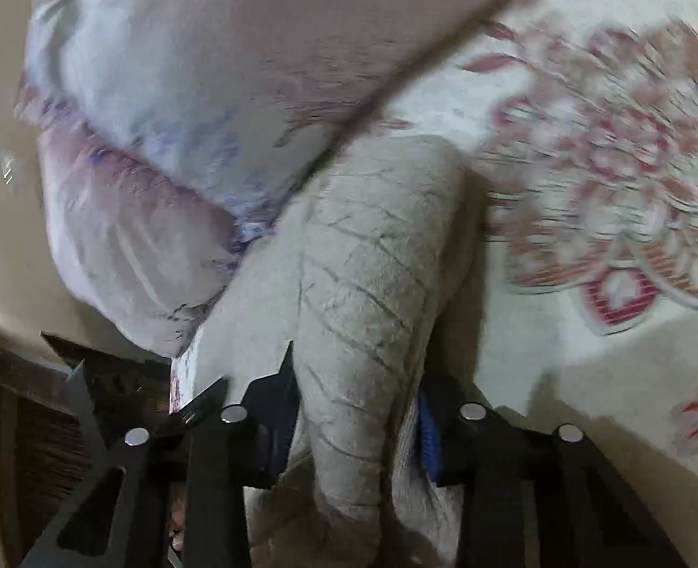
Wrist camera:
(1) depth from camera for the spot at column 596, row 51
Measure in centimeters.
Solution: Its depth is about 8.6 cm.
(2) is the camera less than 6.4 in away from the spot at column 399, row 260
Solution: yes
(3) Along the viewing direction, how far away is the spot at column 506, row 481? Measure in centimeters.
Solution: That's 5.5 cm.
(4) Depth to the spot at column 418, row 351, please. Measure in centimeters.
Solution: Roughly 9.8 cm.
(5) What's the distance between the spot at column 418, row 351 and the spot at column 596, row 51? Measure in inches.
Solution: Approximately 5.8 in.
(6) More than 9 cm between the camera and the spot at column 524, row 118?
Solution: yes
